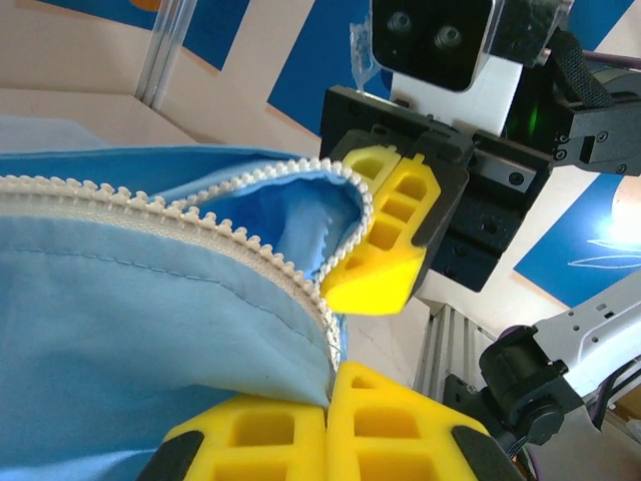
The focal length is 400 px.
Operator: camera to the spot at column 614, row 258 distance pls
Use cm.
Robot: Around 61.9 centimetres
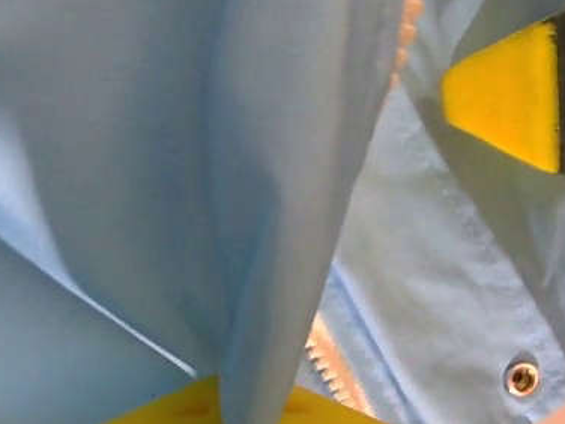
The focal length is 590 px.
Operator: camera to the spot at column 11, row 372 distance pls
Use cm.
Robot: Around 12.2 centimetres
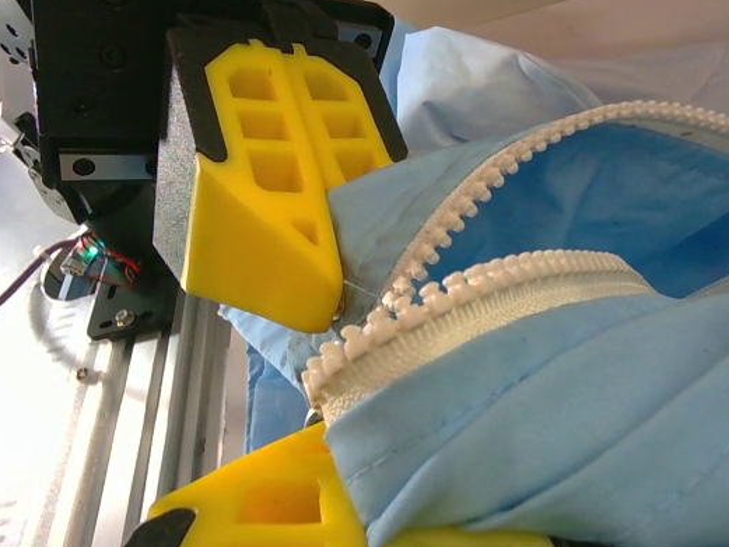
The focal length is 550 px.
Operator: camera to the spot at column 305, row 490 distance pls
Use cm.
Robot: Around 7.3 centimetres
